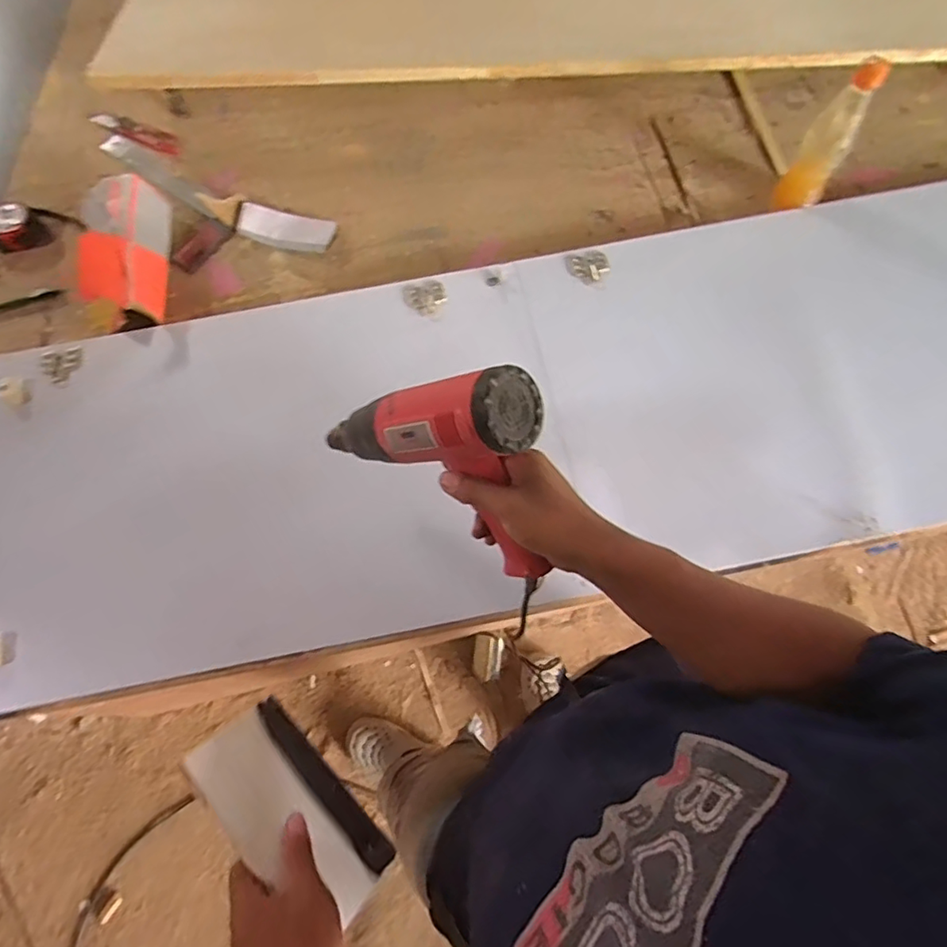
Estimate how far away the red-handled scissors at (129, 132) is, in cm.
91.2
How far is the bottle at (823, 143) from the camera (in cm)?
73.4
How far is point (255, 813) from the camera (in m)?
0.542
